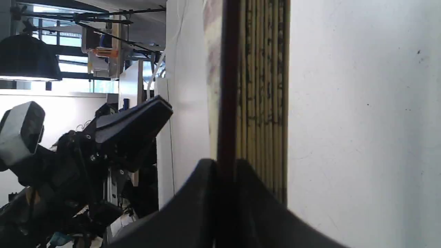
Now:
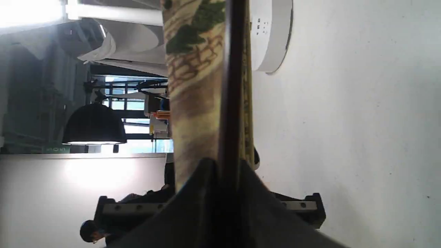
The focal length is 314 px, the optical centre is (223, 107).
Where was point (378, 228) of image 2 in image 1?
[320, 137]
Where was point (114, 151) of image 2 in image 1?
[47, 88]
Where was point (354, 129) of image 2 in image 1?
[309, 54]
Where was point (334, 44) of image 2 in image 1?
out of view
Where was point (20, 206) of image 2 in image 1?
out of view
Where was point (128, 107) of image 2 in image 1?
[61, 43]
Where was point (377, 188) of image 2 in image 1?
[324, 104]
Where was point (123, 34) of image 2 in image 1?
out of view
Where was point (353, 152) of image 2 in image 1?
[306, 75]
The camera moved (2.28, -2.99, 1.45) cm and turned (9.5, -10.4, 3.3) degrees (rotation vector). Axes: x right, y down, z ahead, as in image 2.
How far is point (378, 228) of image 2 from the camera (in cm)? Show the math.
In image 1: (320, 137)
Lens distortion: small
Without the rotation = (320, 137) rotated by (-9.5, 10.4, -3.3) degrees = (395, 188)
Disparity in y = 188 − 228 = -40 px
Pixels from centre = 188 − 107 = 81 px
Depth = (focal length × move down − pixels from centre × move ahead) ÷ disparity = (314 × (-2.99) − 81 × 1.45) ÷ (-40) = (-938.86 − 117.45) ÷ (-40) = -1056.31 ÷ (-40) = 26.4 cm
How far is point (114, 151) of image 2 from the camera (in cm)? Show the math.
In image 1: (47, 88)
Lens distortion: small
Without the rotation = (47, 88) rotated by (-9.5, 10.4, -3.3) degrees = (116, 148)
Disparity in y = 148 − 151 = -3 px, too small to triangulate
Depth by eye ≈ 495.3 cm
